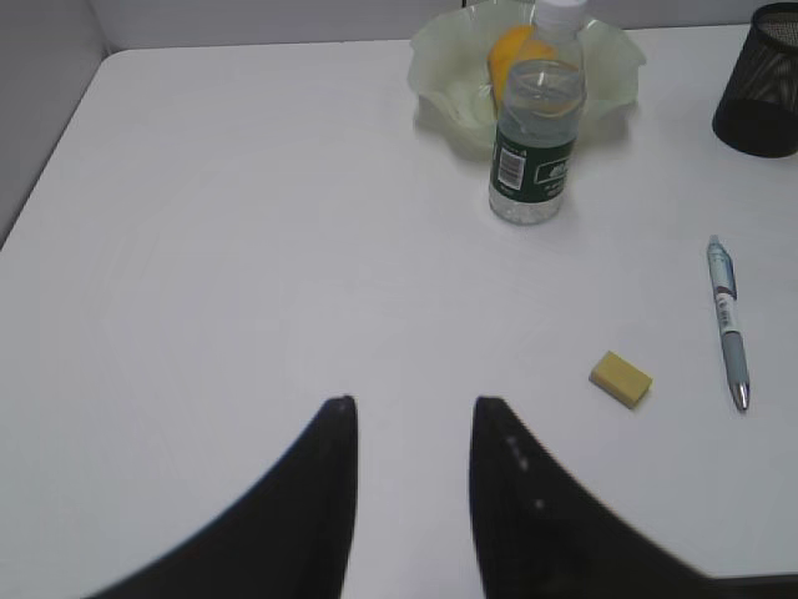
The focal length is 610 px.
Question: Judging by the image, how wide do you think the eraser near x=622, y=378 is? In centimeters, please.
Answer: 2.3cm.

Question: Find the depth of the bottle near x=536, y=139. In centimeters, please.
Answer: 42.9cm.

Question: Work out how far the eraser near x=622, y=378 is from the camera's viewpoint. In centimeters, please.
Answer: 38.5cm.

